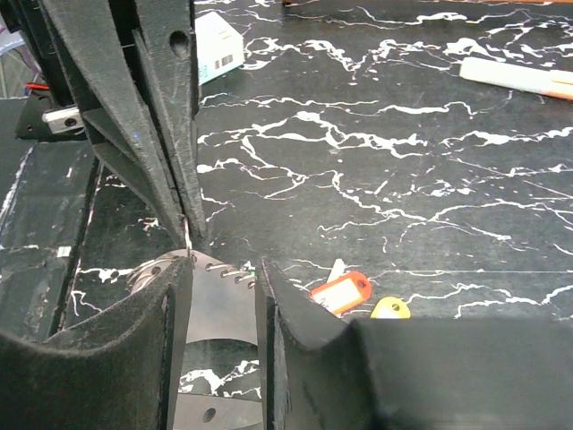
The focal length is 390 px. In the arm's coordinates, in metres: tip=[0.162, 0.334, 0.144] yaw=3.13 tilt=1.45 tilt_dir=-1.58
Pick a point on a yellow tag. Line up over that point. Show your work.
Yellow tag: pixel (392, 308)
Going straight down, the gripper lands at: (236, 351)
Offset right in the image ≈ 0.108 m
Offset up in the image ≈ 0.025 m
Image right, in the arm's axes = (cos(yaw), sin(yaw)) = (cos(3.13), sin(3.13)) = (-1.000, 0.012)
Image up, in the arm's axes = (-sin(yaw), cos(yaw)) = (-0.012, -1.000)
Move = offset right × image right + offset up × image up = 0.108 × (-1.000, 0.012) + 0.025 × (-0.012, -1.000) = (-0.108, -0.024) m
Target = tip + move = (0.162, 0.334) + (-0.108, -0.024) = (0.054, 0.310) m
Length of the move = √((-0.108)² + (-0.024)²) = 0.111 m
Already lined up (within 0.02 m)? 0.111 ≥ 0.02, so no
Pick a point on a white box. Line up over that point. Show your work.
White box: pixel (218, 38)
Going straight down, the gripper lands at: (236, 351)
Offset right in the image ≈ -0.013 m
Offset up in the image ≈ 0.284 m
Image right, in the arm's axes = (cos(yaw), sin(yaw)) = (cos(3.13), sin(3.13)) = (-1.000, 0.012)
Image up, in the arm's axes = (-sin(yaw), cos(yaw)) = (-0.012, -1.000)
Move = offset right × image right + offset up × image up = -0.013 × (-1.000, 0.012) + 0.284 × (-0.012, -1.000) = (0.010, -0.284) m
Target = tip + move = (0.162, 0.334) + (0.010, -0.284) = (0.172, 0.050) m
Length of the move = √(0.010² + (-0.284)²) = 0.284 m
Already lined up (within 0.02 m)? 0.284 ≥ 0.02, so no
